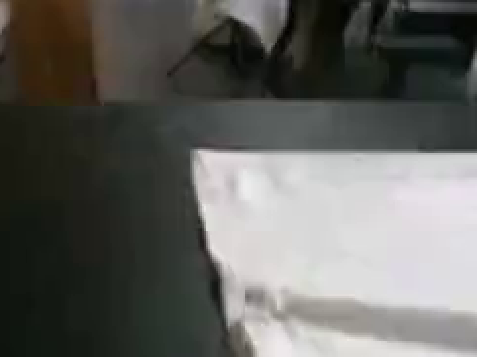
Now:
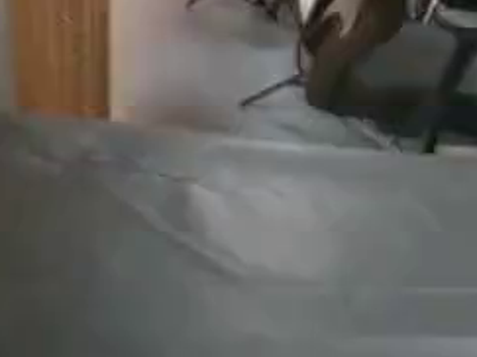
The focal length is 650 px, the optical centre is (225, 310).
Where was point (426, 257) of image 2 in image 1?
[302, 145]
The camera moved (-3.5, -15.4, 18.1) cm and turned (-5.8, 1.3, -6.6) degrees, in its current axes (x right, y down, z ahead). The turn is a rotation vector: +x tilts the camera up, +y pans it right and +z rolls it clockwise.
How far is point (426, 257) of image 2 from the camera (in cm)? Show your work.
Same point in image 1: (302, 145)
Lens distortion: small
Without the rotation = (302, 145) rotated by (5.8, -1.3, 6.6) degrees = (312, 83)
Disparity in y = 83 - 257 = -174 px
Pixels from centre = 83 - 310 = -227 px
Depth = (focal length * move down - pixels from centre * move ahead) / disparity = (650 * (-15.4) - (-227) * 18.1) / (-174) = (-10010 - (-4108.7)) / (-174) = -5901.3 / (-174) = 33.9 cm
